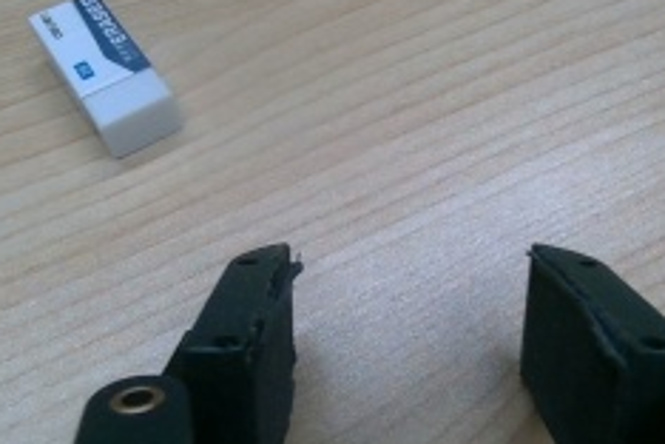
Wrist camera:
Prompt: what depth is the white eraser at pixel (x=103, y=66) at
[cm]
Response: around 13.4 cm

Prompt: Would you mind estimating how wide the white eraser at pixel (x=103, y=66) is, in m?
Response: around 0.017 m

